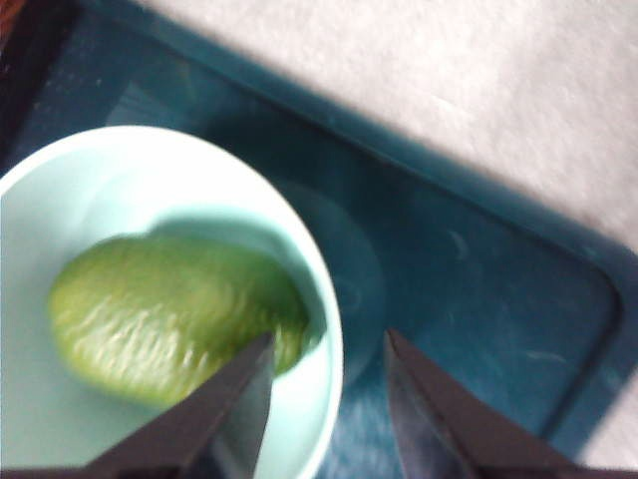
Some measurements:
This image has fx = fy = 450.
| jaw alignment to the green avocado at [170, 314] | left by 0.046 m and up by 0.005 m |
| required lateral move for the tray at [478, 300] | right |
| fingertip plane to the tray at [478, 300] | 0.039 m |
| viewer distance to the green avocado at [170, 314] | 0.130 m |
